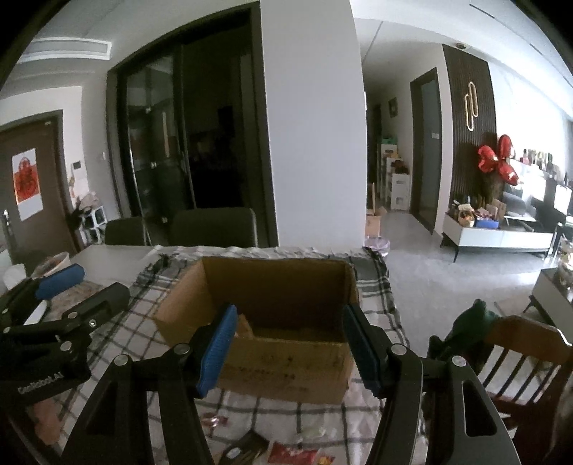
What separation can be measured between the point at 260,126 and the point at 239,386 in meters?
1.340

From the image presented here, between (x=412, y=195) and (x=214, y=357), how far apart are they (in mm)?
3597

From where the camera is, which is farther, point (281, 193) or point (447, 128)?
point (447, 128)

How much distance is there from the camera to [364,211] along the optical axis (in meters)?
1.368

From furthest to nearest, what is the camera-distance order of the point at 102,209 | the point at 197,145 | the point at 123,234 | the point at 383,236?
the point at 383,236
the point at 102,209
the point at 197,145
the point at 123,234

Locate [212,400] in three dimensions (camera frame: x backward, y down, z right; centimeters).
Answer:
(-25.4, 22.7, -11.3)

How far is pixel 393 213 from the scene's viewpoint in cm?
306.5

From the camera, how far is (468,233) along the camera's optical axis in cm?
157.8

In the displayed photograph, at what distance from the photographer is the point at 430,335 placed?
3.566 ft

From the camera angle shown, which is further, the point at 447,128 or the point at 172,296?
the point at 447,128

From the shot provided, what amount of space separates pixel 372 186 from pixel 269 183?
93.8cm

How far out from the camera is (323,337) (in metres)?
0.344

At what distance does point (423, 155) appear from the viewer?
100.77 inches

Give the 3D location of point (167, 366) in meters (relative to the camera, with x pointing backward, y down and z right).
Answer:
(-0.060, 0.042, -0.043)

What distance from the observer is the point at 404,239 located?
7.465ft

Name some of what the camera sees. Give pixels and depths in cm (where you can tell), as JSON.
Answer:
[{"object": "wooden chair", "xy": [519, 361]}, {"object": "white pillar", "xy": [312, 143], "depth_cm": 122.4}, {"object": "green cloth", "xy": [469, 322], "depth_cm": 27.2}]

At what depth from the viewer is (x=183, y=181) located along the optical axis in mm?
1577

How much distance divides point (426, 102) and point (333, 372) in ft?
11.059
